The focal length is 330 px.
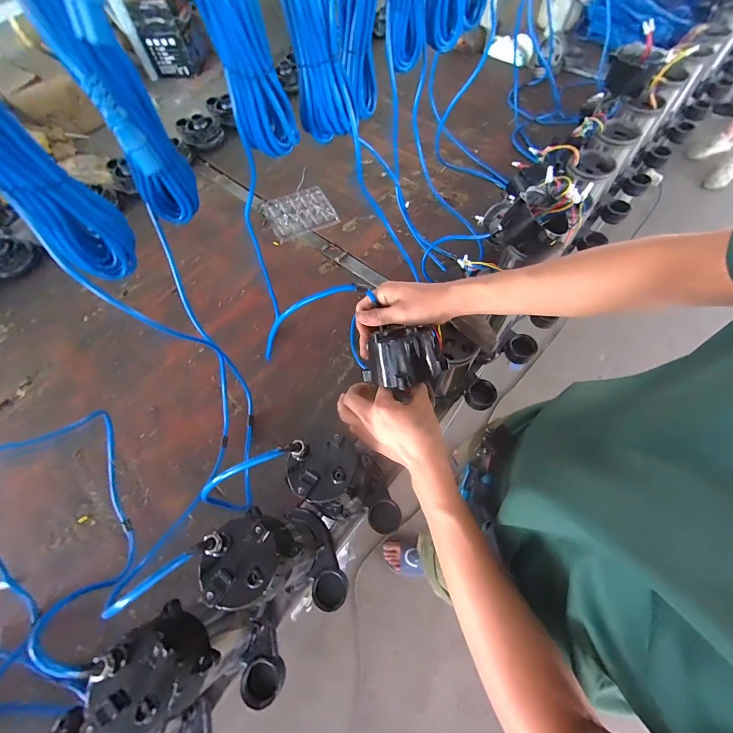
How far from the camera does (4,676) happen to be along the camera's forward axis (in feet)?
1.635

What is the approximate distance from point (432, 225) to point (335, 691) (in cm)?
150.4

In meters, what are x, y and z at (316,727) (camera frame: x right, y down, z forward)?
(-0.162, 1.173, 1.076)

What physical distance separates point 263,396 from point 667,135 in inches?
53.55

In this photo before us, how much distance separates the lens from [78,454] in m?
0.654

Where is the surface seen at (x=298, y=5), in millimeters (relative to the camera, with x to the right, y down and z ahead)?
(-75, -400, 367)

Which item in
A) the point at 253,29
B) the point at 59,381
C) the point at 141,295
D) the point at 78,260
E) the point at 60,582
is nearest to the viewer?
the point at 253,29

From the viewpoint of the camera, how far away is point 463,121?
42.64 inches

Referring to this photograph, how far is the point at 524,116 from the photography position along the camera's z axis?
111.9 centimetres

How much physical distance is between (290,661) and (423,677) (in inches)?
17.92

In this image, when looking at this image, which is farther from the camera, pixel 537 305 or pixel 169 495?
pixel 169 495

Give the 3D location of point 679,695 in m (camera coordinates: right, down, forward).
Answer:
(0.184, 0.194, 0.195)

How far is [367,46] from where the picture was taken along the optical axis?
48.0cm

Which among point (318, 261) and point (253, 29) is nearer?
point (253, 29)

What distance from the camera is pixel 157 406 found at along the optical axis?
0.690 m

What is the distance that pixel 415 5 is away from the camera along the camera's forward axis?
21.34 inches

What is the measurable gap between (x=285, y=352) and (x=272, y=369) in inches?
1.84

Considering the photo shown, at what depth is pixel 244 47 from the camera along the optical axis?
0.351 metres

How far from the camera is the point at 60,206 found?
35.8 cm

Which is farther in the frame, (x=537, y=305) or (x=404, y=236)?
(x=404, y=236)

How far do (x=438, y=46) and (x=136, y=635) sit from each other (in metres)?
1.010

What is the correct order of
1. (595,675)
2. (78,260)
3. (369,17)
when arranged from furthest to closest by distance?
(369,17) → (78,260) → (595,675)

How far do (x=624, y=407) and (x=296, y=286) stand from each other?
0.687m
